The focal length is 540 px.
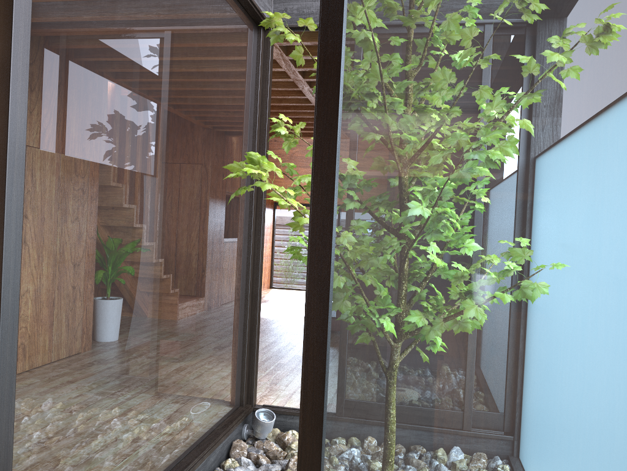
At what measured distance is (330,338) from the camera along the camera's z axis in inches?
43.0

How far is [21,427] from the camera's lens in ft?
4.73

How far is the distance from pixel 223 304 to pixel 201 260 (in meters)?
0.40

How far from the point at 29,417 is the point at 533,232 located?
1.36 metres

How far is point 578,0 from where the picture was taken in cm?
100

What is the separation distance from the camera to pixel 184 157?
91.6 inches

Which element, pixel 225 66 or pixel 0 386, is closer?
pixel 0 386

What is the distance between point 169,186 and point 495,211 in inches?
59.6

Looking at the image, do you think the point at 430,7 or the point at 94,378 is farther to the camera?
the point at 94,378

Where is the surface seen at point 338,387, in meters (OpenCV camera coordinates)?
(0.03, 0.30, 1.09)

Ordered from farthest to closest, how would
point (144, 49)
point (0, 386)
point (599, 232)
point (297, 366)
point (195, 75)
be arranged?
point (297, 366) → point (195, 75) → point (144, 49) → point (0, 386) → point (599, 232)

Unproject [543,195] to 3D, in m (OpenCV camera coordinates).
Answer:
(0.41, -0.08, 1.02)

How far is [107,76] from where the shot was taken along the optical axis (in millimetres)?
1743

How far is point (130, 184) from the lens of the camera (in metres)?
1.91

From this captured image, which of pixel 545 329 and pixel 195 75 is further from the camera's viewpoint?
pixel 195 75

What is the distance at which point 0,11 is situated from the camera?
4.11 feet

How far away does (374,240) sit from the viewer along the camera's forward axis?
108cm

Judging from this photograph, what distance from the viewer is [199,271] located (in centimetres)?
255

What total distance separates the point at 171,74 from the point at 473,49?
1.47 metres

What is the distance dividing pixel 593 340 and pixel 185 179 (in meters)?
1.79

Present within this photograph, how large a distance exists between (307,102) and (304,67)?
3.75 ft

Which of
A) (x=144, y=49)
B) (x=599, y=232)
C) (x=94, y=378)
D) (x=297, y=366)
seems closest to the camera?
(x=599, y=232)

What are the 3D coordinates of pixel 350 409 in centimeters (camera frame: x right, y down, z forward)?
(6, 34, 109)
